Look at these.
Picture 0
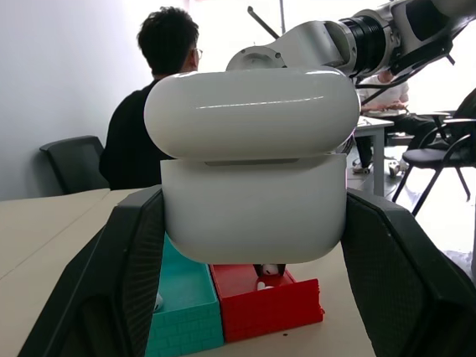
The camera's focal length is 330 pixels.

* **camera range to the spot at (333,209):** 3.4 in
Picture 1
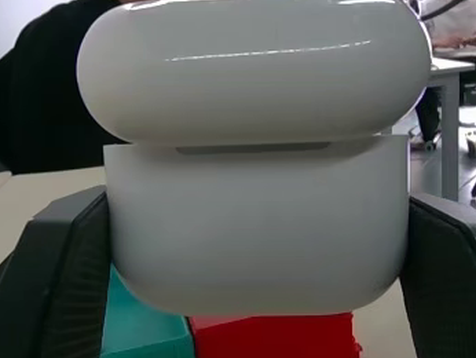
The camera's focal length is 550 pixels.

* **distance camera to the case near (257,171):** 3.3 in
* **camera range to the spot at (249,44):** 3.0 in
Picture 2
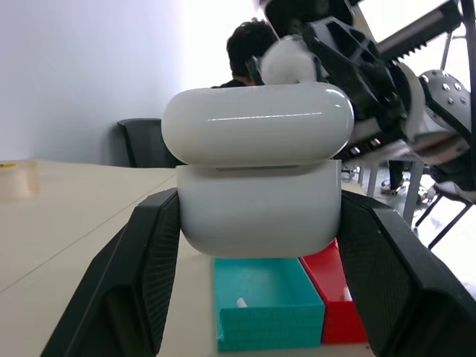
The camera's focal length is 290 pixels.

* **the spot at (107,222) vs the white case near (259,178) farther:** the spot at (107,222)
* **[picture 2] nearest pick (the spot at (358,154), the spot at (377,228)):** the spot at (377,228)
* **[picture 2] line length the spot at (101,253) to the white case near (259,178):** 1.8 in
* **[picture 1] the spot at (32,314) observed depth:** 2.5 in
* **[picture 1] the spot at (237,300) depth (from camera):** 3.4 in
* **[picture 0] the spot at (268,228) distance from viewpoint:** 3.3 in
